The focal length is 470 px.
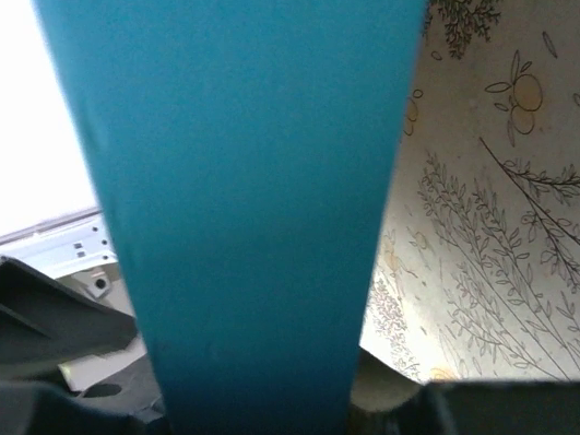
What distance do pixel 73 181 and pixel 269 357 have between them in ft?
2.87

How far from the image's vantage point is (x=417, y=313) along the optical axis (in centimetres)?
24.1

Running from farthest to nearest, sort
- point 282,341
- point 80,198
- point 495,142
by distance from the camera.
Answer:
point 80,198
point 495,142
point 282,341

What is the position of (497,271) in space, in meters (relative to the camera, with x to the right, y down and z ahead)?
(0.071, 0.019, 0.166)

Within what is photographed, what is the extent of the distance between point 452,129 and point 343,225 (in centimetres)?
12.0

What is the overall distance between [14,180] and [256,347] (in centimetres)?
87.5

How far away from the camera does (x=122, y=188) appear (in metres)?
0.05

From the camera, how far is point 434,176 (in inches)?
7.35

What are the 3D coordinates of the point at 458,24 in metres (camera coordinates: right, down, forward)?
(0.050, -0.058, 0.147)

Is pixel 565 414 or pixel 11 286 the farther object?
pixel 11 286

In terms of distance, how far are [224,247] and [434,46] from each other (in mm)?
131

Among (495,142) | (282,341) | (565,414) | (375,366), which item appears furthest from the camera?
(495,142)

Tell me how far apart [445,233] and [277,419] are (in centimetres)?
13.4

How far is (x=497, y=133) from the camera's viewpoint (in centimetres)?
14.6

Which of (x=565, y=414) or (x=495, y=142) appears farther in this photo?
(x=495, y=142)

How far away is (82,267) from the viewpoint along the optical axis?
0.52 m

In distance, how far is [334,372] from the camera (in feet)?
0.24

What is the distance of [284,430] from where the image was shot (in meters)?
0.08

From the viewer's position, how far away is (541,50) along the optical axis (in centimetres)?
12.1

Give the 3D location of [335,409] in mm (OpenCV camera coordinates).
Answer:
(8, 32, 78)

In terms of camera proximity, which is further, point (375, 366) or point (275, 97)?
point (375, 366)

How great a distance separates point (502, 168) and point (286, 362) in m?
0.11

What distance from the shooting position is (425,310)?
9.07 inches
